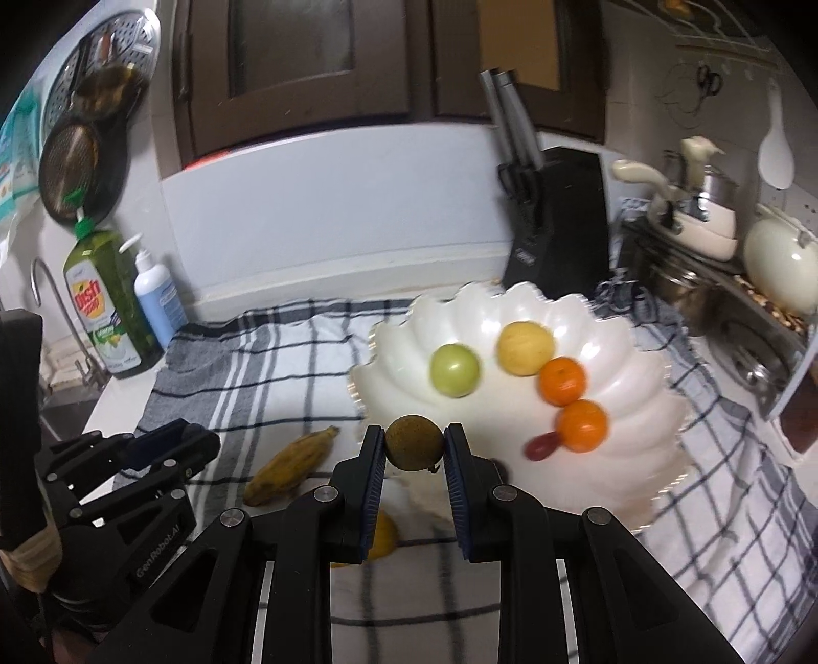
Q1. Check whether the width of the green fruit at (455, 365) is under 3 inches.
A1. Yes.

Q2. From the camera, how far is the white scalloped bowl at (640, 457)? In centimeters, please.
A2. 20 centimeters.

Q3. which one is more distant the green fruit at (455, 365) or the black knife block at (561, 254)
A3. The black knife block.

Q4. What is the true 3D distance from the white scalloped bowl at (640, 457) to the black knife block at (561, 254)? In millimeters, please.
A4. 276 millimeters.

